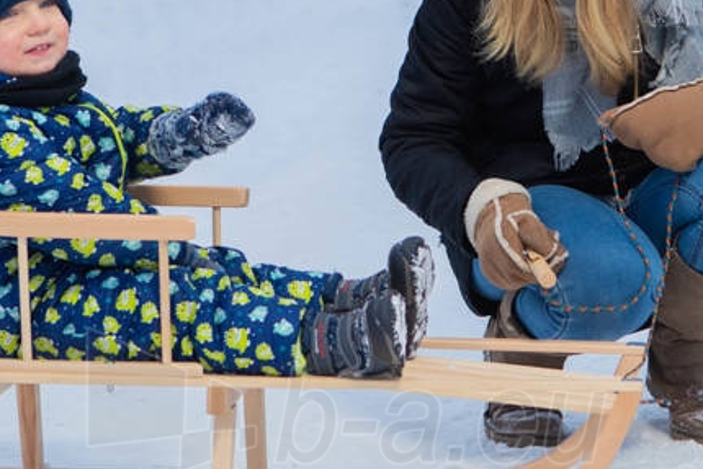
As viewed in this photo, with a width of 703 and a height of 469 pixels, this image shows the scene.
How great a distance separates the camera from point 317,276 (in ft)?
8.94

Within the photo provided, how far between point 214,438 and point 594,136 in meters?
0.96

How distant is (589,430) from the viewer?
9.09ft

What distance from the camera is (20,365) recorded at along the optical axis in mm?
2526

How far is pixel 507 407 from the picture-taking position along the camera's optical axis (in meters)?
3.12

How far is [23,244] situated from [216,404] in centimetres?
42

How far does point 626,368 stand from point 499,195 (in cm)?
38

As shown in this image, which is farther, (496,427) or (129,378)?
(496,427)

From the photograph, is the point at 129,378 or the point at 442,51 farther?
the point at 442,51

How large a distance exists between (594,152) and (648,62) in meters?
0.22

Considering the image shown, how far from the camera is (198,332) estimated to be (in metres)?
2.55

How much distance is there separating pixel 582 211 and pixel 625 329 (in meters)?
0.24

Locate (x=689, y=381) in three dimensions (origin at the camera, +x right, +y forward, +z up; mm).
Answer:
(676, 3062, -294)

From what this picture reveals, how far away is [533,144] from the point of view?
3079mm

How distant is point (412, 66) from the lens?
119 inches

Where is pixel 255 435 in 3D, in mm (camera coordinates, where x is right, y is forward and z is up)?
(-181, 2900, -380)

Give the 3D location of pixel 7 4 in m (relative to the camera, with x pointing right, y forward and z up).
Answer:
(-0.61, 2.69, 0.41)

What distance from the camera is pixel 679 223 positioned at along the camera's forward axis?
2881 millimetres

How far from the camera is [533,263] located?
2.63 m

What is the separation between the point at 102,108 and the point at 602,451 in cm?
115
